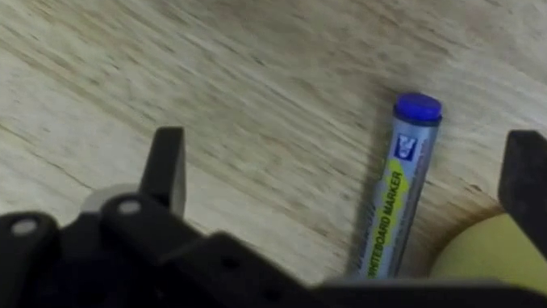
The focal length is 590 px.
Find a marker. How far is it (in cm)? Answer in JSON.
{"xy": [417, 107], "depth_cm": 22.8}
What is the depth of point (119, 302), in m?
0.115
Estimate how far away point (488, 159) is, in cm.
24.5
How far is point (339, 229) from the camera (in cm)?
26.5
